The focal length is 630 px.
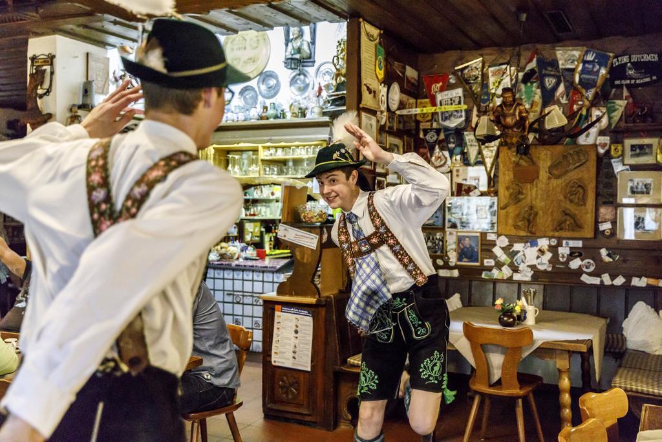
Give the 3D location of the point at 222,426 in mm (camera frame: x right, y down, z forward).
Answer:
(-831, 1563, 4777)

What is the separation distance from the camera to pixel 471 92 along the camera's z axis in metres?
6.00

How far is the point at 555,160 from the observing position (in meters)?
5.65

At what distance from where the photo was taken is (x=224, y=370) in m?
3.35

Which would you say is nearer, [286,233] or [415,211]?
[415,211]

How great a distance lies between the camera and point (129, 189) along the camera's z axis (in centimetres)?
134

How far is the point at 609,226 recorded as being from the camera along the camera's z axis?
5520 millimetres

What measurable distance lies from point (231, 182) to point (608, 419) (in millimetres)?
1750

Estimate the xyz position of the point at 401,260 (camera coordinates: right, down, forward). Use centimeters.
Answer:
(37, 21, 335)

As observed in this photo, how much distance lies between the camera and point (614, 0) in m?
4.59

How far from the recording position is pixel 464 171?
19.9 feet

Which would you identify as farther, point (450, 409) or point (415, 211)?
point (450, 409)

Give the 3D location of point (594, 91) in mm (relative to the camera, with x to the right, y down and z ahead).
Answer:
(2321, -1139, 5520)

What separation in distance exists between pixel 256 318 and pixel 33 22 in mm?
3641

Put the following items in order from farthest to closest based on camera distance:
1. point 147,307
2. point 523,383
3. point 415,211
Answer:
1. point 523,383
2. point 415,211
3. point 147,307

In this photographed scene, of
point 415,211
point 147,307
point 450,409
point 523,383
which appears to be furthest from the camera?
point 450,409

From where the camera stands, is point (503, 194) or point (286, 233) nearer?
point (286, 233)

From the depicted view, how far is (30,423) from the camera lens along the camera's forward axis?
46.1 inches

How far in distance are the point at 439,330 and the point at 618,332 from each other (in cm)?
284

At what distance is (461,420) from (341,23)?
616cm

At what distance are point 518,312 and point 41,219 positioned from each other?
3.89 m

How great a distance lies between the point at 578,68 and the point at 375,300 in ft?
11.4

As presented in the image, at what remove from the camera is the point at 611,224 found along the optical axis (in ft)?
18.1
